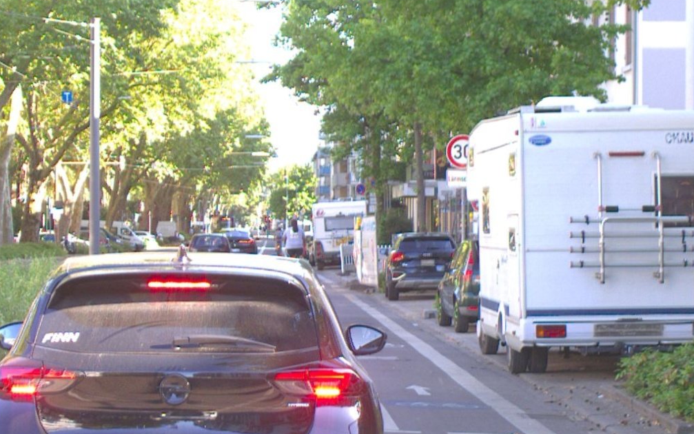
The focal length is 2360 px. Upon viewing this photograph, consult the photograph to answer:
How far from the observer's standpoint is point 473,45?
142 feet

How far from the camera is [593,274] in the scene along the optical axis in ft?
79.3

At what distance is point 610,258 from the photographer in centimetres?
2401

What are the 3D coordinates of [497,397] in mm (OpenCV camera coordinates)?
(1533, 1823, 24078)

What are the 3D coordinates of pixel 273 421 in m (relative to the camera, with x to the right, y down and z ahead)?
(-0.27, 0.76, 8.84)

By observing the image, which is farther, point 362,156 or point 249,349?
point 362,156

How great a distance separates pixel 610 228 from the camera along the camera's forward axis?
24123 mm

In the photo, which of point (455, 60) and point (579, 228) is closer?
point (579, 228)

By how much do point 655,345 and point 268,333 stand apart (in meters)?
15.6

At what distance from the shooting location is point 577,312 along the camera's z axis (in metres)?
24.3

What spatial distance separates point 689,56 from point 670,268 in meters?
28.1

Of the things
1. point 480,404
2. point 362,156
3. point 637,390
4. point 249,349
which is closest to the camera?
point 249,349

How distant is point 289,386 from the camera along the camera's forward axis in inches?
354

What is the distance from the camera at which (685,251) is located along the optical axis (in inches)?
950

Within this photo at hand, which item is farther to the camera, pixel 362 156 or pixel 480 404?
pixel 362 156

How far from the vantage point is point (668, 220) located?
2425 cm

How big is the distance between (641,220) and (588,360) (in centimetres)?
271

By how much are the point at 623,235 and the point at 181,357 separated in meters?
15.6

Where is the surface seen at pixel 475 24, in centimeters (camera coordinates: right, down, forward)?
(238, -357, 4405)

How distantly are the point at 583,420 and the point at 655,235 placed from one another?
3.81 meters

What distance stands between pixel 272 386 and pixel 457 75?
108ft

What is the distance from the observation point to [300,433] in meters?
8.96

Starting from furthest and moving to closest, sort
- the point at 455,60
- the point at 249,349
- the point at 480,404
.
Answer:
the point at 455,60 > the point at 480,404 > the point at 249,349
